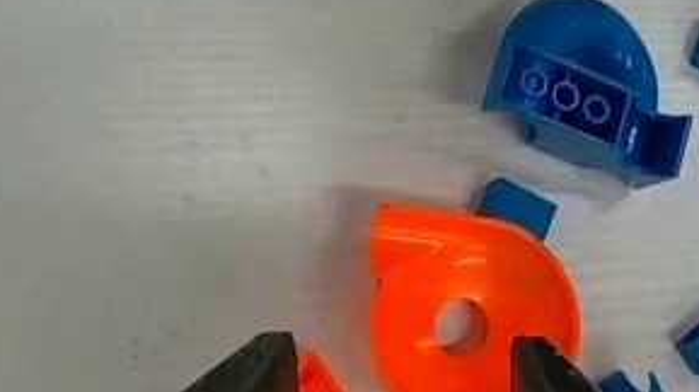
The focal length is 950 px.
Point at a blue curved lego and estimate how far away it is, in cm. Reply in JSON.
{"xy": [574, 71], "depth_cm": 21.3}
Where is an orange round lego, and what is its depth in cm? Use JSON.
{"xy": [438, 262], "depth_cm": 20.4}
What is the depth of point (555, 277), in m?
0.209
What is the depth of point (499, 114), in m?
0.228
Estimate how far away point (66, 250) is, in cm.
19.5
